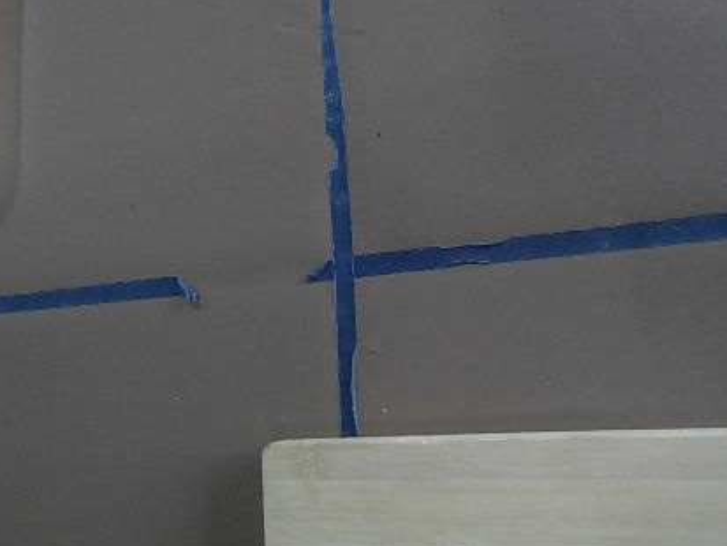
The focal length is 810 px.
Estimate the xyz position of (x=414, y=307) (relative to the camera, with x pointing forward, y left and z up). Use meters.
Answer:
(0.352, -0.022, -0.015)

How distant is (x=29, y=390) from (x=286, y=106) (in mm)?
206

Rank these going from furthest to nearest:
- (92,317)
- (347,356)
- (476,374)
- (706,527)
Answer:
(92,317) → (347,356) → (476,374) → (706,527)

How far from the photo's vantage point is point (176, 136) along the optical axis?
41.1cm

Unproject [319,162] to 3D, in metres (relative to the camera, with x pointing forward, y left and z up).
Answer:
(0.376, 0.020, 0.051)

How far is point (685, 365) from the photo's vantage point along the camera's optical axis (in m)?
0.30

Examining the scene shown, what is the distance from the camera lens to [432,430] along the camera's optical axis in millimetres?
344

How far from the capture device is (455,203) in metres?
0.35

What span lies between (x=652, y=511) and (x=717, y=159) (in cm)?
13.3

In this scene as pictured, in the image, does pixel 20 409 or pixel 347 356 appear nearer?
pixel 347 356

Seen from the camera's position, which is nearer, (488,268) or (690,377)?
(690,377)

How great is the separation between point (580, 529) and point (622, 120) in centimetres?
15.8

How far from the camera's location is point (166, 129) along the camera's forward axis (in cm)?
41.4

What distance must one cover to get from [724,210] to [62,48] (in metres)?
0.35

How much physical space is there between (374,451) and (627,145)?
6.33 inches

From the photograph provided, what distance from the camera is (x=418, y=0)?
36.1 centimetres

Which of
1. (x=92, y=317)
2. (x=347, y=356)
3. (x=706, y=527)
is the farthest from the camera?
(x=92, y=317)

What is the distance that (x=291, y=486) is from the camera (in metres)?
0.35

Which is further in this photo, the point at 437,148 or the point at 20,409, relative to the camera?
the point at 20,409

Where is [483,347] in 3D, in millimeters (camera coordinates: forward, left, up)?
(337, -50, -31)

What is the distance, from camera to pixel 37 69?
45.5 cm

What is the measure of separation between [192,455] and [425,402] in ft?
0.40

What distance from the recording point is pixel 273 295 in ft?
1.25
